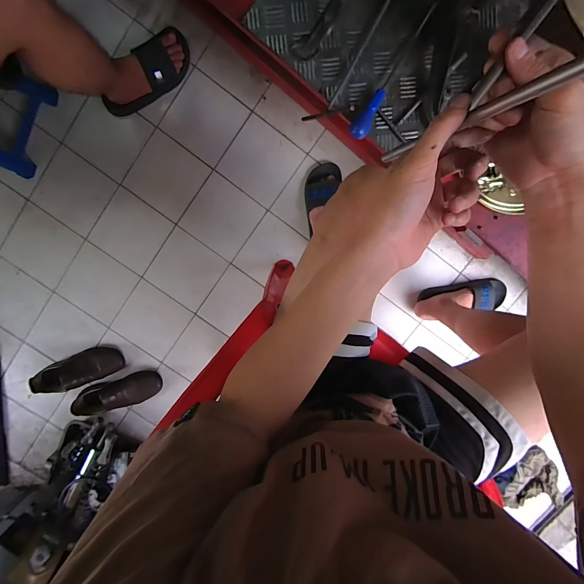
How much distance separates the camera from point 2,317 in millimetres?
999

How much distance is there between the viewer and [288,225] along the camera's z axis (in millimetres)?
944

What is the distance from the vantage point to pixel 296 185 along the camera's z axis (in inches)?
36.67

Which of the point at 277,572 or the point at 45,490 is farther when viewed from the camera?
the point at 45,490

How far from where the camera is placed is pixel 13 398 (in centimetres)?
101.9

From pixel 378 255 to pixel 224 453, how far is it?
20.8 centimetres

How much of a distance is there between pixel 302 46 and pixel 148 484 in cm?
59.3

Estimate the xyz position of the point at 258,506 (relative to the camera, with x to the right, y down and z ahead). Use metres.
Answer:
(-0.025, 0.158, 0.230)

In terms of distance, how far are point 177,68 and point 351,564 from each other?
1.084 m

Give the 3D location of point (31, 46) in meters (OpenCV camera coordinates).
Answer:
(-0.424, -0.400, 0.507)

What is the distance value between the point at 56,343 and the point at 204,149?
0.796 meters

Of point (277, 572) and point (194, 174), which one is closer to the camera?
point (277, 572)

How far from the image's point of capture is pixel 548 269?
0.927 feet

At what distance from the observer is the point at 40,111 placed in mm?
880

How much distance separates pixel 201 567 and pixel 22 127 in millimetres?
1238

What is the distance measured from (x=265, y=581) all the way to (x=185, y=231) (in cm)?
89.6

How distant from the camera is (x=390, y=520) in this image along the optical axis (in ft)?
0.816

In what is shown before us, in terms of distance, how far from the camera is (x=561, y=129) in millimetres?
236

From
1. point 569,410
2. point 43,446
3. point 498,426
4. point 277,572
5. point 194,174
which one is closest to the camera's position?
point 277,572

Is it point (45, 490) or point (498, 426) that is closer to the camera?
point (498, 426)

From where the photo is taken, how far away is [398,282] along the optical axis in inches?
38.41

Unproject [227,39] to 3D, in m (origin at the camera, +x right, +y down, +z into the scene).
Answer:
(-0.178, -0.698, 0.860)

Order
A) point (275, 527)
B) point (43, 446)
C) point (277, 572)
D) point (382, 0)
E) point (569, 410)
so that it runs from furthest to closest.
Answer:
1. point (43, 446)
2. point (382, 0)
3. point (569, 410)
4. point (275, 527)
5. point (277, 572)
